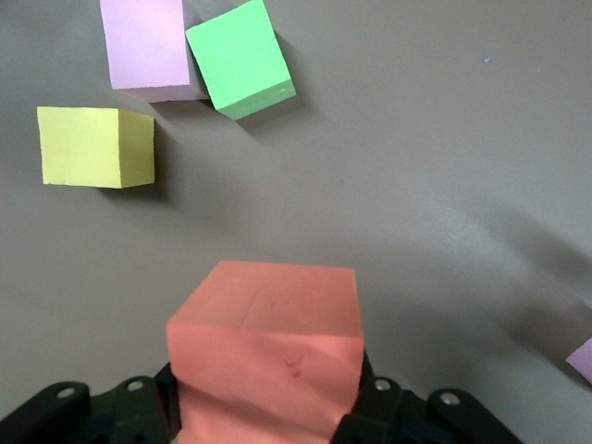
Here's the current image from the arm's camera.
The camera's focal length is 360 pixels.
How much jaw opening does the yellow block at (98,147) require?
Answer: Around 6 centimeters, I'd say.
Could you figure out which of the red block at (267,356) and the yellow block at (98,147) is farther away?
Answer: The yellow block is further away.
